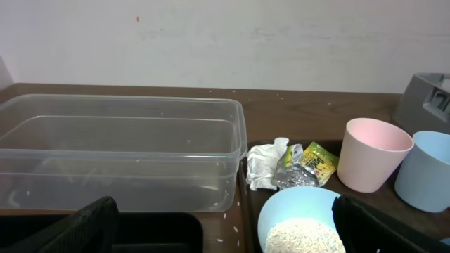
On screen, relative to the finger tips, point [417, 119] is higher.
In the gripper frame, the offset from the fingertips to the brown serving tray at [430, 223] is 9.8 inches to the right, 6.1 inches down and 4.9 inches forward.
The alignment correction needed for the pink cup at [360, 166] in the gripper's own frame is 6.7 inches to the right and 3.9 inches down.
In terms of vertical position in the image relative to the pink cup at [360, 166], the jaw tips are further down.
